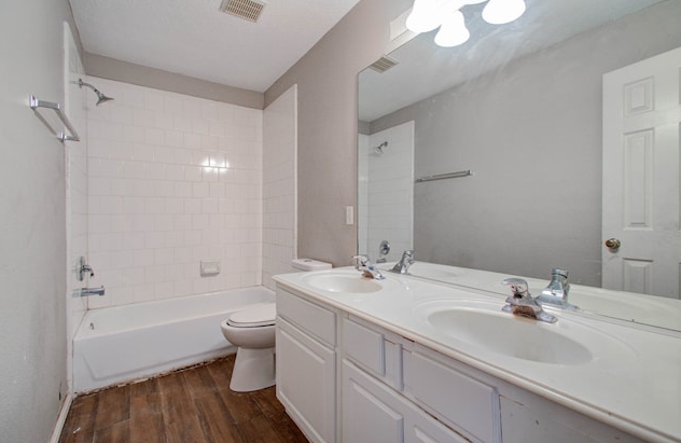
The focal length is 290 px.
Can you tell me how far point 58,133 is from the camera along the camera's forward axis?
1.52m

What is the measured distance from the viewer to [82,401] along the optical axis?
1.76m

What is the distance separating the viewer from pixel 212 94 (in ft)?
9.12

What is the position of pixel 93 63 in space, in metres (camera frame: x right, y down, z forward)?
(-1.95, -1.25, 2.31)

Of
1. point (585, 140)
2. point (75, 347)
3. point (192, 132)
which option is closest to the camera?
point (585, 140)

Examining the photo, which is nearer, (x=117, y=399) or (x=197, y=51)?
(x=117, y=399)

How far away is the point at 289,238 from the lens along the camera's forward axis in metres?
2.57

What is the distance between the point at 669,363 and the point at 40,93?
2.22 metres

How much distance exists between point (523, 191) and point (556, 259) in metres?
0.26

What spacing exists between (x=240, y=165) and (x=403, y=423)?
105 inches

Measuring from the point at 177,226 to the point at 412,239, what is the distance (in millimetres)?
2146

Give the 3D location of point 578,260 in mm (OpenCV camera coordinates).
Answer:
(751, 123, 929)

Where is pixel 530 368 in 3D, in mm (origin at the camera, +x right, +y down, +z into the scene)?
(376, 291, 581)

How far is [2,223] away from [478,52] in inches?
70.1

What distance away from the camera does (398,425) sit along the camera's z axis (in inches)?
32.4

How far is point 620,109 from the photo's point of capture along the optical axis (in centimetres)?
85

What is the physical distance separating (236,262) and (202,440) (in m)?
1.65

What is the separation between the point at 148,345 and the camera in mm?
2021

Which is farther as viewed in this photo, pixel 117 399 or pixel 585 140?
pixel 117 399

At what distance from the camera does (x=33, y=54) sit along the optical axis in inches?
46.0

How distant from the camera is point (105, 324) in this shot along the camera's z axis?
7.37 ft

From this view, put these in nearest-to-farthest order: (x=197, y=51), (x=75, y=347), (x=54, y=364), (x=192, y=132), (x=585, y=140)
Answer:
(x=585, y=140), (x=54, y=364), (x=75, y=347), (x=197, y=51), (x=192, y=132)

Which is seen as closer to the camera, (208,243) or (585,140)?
(585,140)
